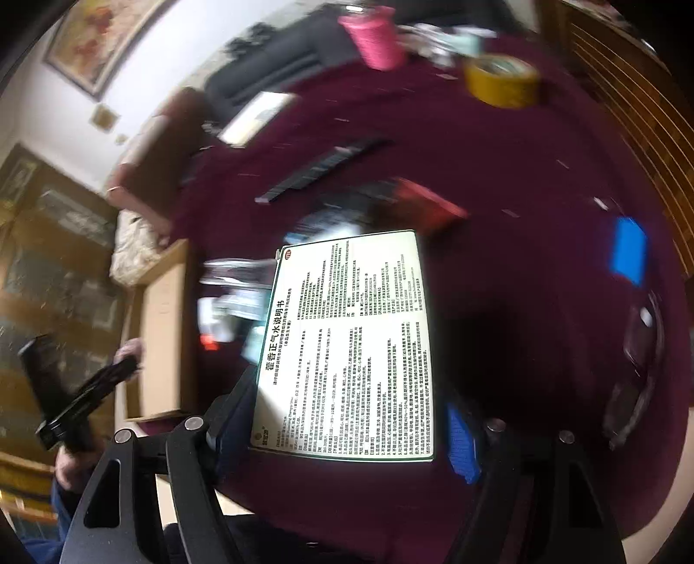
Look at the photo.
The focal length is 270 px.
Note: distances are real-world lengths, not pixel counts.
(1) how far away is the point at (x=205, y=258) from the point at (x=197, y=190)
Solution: approx. 0.248 m
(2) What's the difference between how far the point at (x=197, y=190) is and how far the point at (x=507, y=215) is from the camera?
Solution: approx. 0.314 m
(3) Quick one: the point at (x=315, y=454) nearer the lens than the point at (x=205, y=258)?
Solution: yes
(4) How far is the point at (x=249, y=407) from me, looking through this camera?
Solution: approx. 0.086 m
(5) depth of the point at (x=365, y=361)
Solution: approx. 0.088 m
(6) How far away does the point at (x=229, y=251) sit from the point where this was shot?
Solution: approx. 0.380 m
